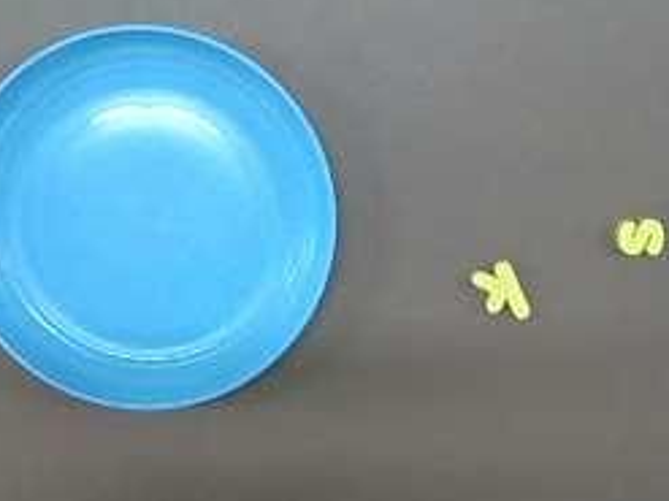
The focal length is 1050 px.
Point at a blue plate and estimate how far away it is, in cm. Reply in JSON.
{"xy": [142, 212], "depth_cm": 55.3}
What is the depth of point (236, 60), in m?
0.523
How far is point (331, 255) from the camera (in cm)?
56.3
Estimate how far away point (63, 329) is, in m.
0.561
